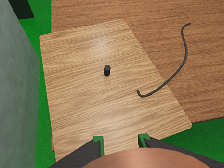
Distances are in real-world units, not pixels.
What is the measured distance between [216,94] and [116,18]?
409 mm

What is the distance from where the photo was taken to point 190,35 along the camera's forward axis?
53.1 cm

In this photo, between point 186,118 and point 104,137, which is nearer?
point 104,137

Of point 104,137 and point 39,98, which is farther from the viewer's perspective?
point 39,98

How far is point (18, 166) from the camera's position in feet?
2.624

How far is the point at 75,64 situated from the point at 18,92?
700mm

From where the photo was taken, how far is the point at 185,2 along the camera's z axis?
0.638 metres

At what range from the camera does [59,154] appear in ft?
1.019

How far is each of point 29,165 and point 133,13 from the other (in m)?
1.110

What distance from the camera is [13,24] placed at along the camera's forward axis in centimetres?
92.4

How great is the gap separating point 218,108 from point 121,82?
25.6 cm

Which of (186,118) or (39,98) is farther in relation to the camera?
(39,98)

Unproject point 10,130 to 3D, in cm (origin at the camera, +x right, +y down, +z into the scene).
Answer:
(-56.1, 25.6, 75.3)

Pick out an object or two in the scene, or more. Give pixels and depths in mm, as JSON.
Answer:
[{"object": "cap", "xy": [107, 70], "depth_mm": 390}]

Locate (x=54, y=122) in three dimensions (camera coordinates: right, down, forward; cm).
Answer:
(-14.1, 9.3, 34.0)

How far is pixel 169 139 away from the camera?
122.1 centimetres

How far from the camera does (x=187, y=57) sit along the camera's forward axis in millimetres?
479

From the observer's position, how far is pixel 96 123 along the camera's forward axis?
350 millimetres
